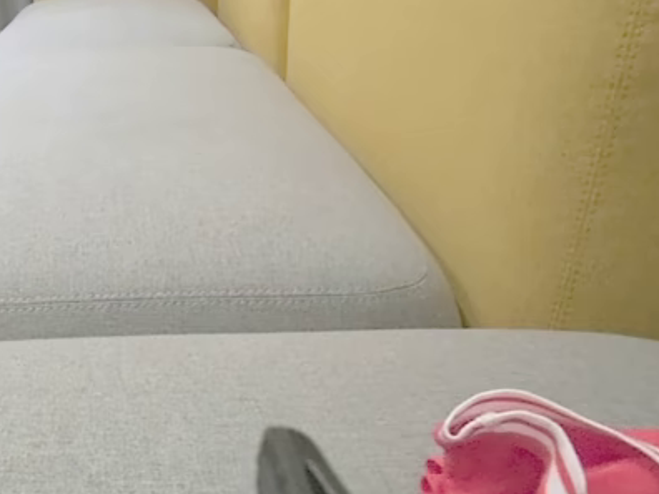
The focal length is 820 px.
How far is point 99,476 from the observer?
31.3 centimetres

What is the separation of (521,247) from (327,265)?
0.14m

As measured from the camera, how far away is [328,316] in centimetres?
63.5

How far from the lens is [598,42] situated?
1.954ft

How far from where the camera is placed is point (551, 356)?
48.9 cm

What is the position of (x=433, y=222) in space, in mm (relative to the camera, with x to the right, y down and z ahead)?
(86, -19, 793)

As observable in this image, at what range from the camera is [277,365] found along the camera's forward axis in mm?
438

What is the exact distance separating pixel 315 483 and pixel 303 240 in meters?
0.58

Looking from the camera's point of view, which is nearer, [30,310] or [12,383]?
[12,383]

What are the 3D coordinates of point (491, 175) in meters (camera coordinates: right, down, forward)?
(0.115, -0.050, 0.695)

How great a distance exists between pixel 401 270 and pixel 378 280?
0.084 feet

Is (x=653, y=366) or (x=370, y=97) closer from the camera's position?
(x=653, y=366)

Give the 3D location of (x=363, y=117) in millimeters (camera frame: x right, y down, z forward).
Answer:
(33, -148, 1050)

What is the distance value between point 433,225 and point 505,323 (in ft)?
0.47

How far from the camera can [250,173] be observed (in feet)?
2.62

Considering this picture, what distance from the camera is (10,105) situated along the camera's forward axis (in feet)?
3.38

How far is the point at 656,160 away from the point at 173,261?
31.5 centimetres

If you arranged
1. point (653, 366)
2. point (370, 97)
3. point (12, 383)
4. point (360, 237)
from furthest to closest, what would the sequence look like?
point (370, 97), point (360, 237), point (653, 366), point (12, 383)

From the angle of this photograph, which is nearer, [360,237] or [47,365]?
[47,365]

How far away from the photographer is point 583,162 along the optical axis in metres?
0.61

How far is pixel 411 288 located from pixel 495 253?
66mm

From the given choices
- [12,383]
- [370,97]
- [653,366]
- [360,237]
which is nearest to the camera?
[12,383]

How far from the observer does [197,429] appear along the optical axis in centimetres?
35.7
